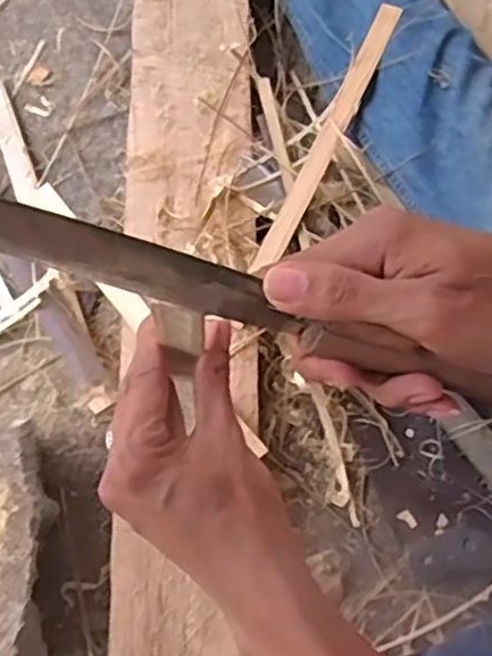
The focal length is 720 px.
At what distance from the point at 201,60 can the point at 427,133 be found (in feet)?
0.854

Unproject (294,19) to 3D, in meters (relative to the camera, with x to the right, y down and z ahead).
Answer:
(0.055, -0.331, 0.762)

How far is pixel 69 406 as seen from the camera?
2.371 ft

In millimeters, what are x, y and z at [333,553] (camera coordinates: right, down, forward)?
(81, 201, 655)

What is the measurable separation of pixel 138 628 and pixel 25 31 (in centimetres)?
65.1

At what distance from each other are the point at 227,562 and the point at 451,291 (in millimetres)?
162

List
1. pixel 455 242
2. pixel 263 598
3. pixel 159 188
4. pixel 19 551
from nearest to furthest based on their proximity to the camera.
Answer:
1. pixel 455 242
2. pixel 263 598
3. pixel 19 551
4. pixel 159 188

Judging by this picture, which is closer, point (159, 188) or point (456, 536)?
point (456, 536)

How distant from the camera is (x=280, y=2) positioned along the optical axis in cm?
77.7

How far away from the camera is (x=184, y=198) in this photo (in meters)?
0.701

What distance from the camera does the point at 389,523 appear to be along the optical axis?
25.59 inches

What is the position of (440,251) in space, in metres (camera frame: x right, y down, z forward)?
(0.076, -0.030, 0.275)

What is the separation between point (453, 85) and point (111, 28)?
0.409 meters

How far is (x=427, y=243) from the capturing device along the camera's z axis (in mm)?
277

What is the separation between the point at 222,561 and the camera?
0.336 metres

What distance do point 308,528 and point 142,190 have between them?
14.12 inches

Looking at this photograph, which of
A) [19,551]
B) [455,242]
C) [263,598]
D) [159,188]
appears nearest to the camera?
[455,242]

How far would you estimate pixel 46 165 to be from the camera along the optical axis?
31.27 inches

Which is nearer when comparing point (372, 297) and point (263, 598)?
point (372, 297)

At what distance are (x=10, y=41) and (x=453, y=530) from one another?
27.93 inches

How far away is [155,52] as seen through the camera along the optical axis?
29.84 inches

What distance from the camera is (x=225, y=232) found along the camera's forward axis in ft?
2.257

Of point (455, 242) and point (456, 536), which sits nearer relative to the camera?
point (455, 242)
